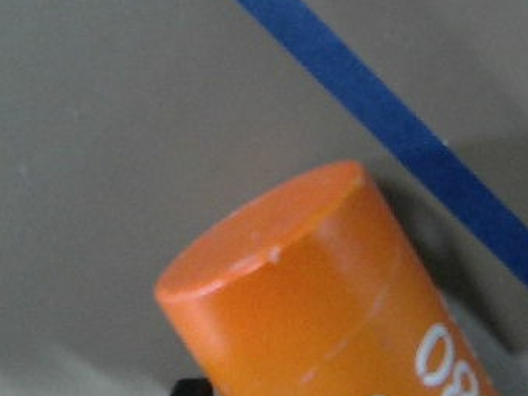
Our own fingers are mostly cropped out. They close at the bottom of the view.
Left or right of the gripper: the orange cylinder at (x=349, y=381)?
The answer is left.
